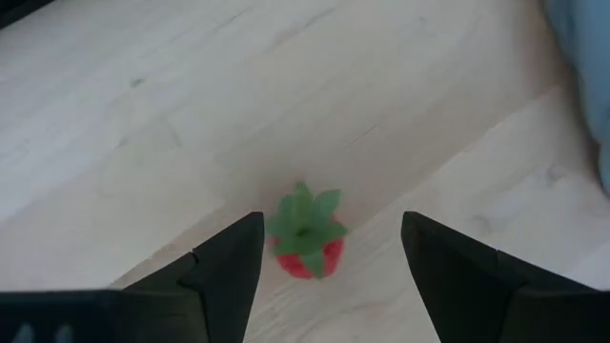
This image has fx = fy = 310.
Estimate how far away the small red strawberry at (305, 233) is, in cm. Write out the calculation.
Physical size ≈ 3.8 cm
Endpoints: (296, 276), (313, 195)
Size in pixels = √((313 − 296)² + (276 − 195)²) = 83 px
Depth = focal length × physical size / size in pixels = 310 × 3.8 / 83 = 14.2 cm
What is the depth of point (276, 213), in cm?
14.7
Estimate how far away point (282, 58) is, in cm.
14.6
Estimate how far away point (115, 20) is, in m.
0.134
